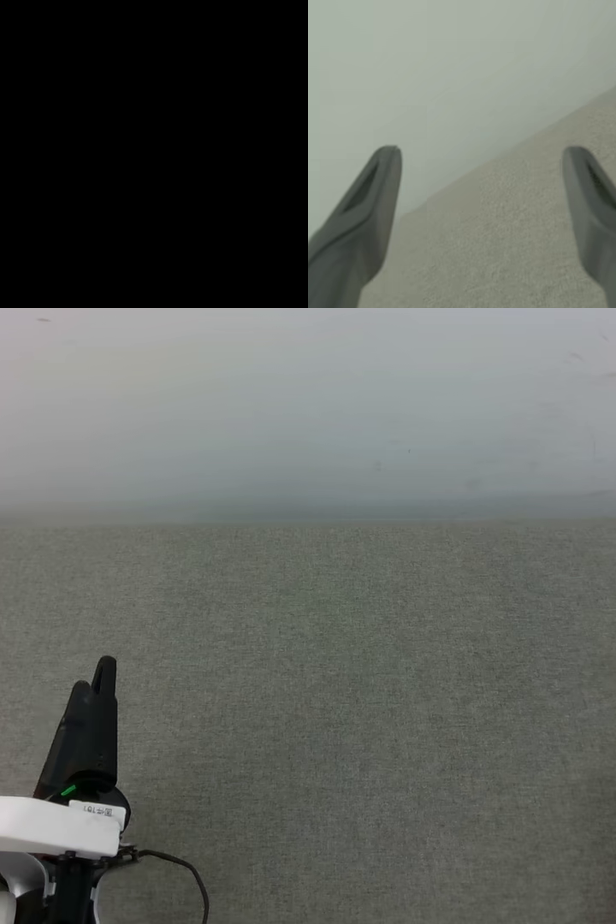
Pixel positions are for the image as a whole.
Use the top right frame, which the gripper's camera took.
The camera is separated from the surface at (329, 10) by 622 millimeters.
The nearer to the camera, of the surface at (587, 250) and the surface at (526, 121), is the surface at (587, 250).
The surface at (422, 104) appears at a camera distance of 689 millimeters.
